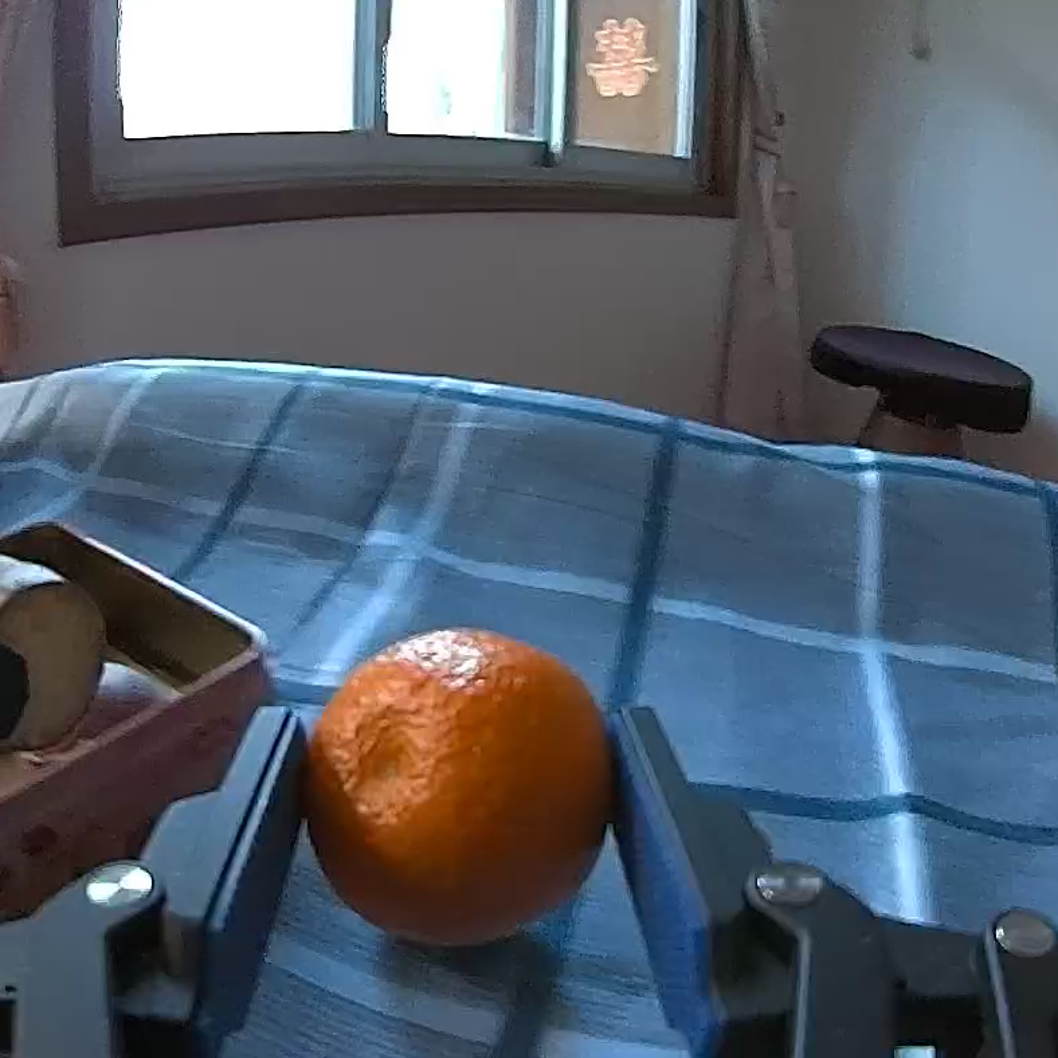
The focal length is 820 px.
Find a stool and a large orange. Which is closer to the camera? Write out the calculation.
Stool: pixel (931, 391), depth ≈ 172.5 cm
Large orange: pixel (461, 778), depth ≈ 9.9 cm
Comparison: 9.9 < 172.5
Closer to the camera: large orange
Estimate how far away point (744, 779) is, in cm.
25.4
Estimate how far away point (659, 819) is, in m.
0.090
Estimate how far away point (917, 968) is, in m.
0.064
